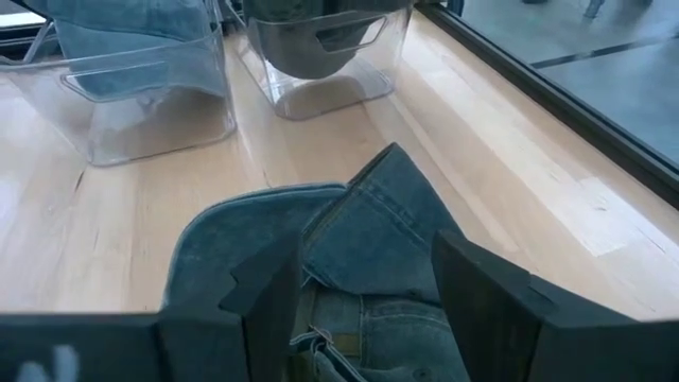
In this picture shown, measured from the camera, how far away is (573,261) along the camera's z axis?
0.816 ft

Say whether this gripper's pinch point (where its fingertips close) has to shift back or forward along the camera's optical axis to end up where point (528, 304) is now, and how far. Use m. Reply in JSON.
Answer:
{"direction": "back", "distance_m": 0.046}

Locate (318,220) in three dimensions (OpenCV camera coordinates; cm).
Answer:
(-1.2, 1.8, 22.2)

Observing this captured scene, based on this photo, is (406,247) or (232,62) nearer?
(406,247)

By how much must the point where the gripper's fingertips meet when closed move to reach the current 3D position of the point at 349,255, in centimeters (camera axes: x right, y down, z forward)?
(-0.3, 2.1, 11.1)

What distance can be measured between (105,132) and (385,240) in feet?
0.85

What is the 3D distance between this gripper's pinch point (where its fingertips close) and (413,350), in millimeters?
115

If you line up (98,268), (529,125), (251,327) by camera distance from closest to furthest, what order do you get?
1. (251,327)
2. (98,268)
3. (529,125)

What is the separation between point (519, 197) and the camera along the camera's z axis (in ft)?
0.96

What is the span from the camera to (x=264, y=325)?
0.07m

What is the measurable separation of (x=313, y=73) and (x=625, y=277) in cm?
31.3

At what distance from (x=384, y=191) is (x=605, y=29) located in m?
3.34

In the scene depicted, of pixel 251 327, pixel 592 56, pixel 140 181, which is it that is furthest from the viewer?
pixel 592 56

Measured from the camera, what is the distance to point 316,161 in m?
0.33

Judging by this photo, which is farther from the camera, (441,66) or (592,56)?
(592,56)

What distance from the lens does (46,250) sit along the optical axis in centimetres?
25.8

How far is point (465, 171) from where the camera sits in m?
0.32

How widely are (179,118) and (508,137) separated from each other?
325mm

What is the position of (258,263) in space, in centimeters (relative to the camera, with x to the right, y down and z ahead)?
(-1.8, 1.6, 7.9)

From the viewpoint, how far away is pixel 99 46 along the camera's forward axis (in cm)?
31.4

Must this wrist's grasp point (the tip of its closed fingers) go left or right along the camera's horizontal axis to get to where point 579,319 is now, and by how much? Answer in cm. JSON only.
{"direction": "right", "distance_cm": 3.0}

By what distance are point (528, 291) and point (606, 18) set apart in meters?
3.65

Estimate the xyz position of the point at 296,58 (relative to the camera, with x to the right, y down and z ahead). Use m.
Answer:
(-0.041, -0.130, 0.336)

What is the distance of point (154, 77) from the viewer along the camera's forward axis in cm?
27.5

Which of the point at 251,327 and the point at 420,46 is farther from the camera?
the point at 420,46

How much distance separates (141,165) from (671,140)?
7.613 feet

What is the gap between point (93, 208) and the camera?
28.6 centimetres
